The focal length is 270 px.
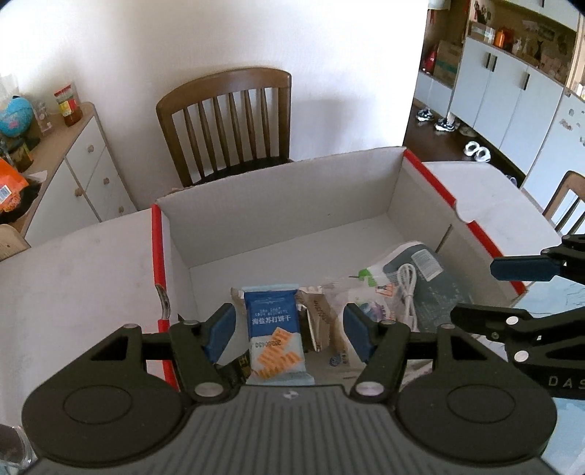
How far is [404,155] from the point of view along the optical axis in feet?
0.939

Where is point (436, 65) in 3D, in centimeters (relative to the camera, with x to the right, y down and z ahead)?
(140.3, -169.8, 192.0)

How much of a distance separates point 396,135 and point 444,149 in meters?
1.114

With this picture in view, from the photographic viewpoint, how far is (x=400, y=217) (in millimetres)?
334

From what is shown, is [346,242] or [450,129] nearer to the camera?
[346,242]

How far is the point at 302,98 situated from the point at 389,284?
0.913m

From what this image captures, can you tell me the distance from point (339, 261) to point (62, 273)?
0.401 meters

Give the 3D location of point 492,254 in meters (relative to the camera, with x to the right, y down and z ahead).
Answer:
(0.183, 0.010, 0.197)

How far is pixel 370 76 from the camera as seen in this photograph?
919mm

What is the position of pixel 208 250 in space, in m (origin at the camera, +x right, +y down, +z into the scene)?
(-0.091, 0.008, 0.301)

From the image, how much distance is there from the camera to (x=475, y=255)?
21.9cm

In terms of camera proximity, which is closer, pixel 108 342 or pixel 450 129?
pixel 108 342

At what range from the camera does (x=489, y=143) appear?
1.768 meters

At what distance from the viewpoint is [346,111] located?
3.368 ft

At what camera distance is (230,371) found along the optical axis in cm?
21.0

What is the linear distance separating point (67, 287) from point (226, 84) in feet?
2.465

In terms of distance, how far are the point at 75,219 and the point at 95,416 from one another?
0.726 metres

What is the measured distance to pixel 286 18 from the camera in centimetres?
67.5

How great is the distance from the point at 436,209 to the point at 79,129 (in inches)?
35.91

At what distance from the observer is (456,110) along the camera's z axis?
195.4cm

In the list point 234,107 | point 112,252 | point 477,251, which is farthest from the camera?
point 234,107

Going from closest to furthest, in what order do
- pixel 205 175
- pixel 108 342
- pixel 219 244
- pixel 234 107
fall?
pixel 108 342 → pixel 219 244 → pixel 234 107 → pixel 205 175

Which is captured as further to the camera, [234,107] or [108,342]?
[234,107]
